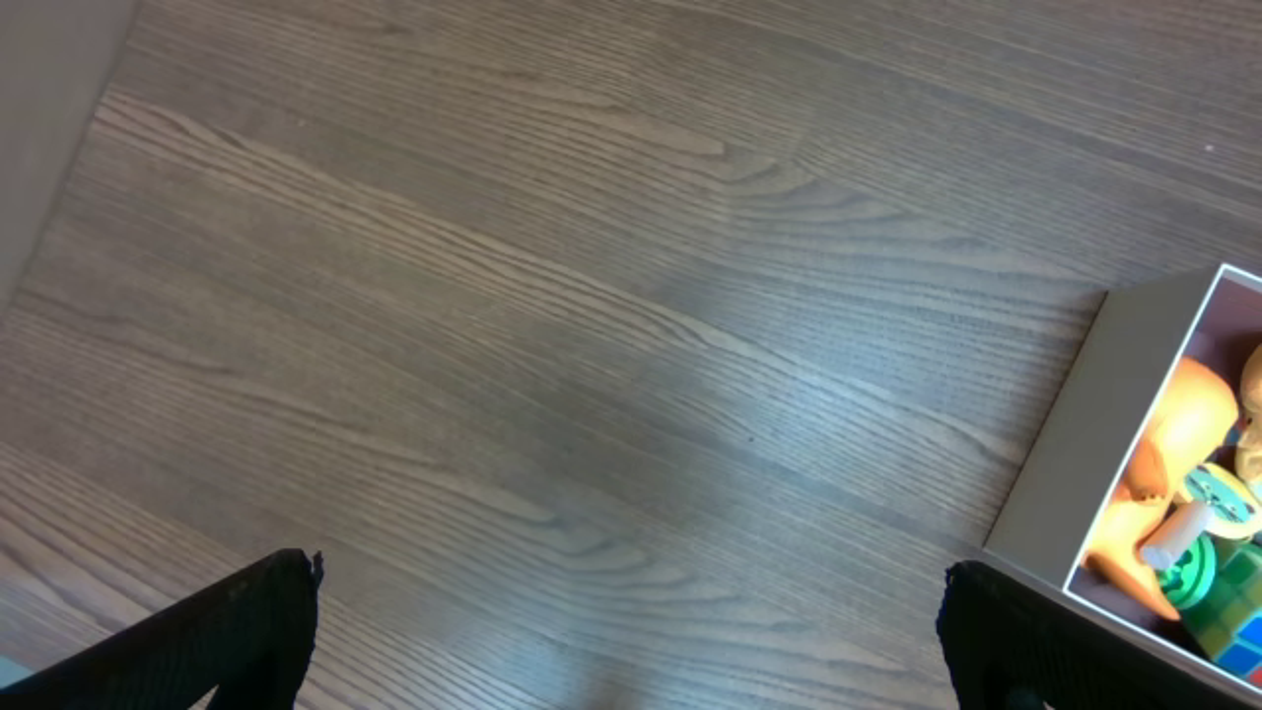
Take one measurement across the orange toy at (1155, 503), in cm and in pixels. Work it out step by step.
Real span: about 13.7 cm
Edges: (1129, 595), (1196, 364)
Span in pixels = sqrt((1196 - 1129)^2 + (595 - 364)^2) = 241 px
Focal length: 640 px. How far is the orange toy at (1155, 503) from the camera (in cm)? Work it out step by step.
Distance from the camera = focal length * real span / span in pixels = 640 * 13.7 / 241 = 36.4 cm
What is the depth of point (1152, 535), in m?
0.358
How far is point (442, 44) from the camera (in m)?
0.474
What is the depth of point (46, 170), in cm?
49.4
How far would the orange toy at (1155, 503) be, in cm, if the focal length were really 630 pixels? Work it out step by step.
Distance from the camera = focal length * real span / span in pixels = 630 * 13.7 / 241 = 35.8 cm
